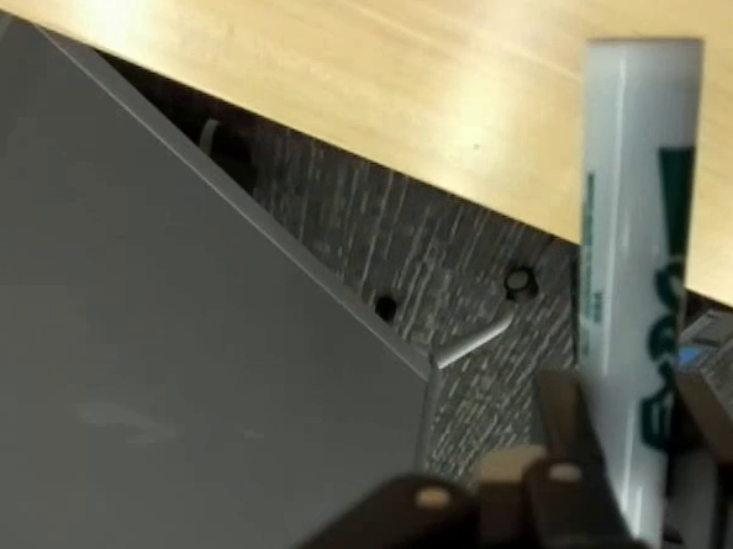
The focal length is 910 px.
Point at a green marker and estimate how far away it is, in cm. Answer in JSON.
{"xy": [638, 188], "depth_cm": 14.2}
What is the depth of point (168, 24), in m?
0.40
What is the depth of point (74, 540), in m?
1.13
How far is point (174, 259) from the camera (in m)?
1.35
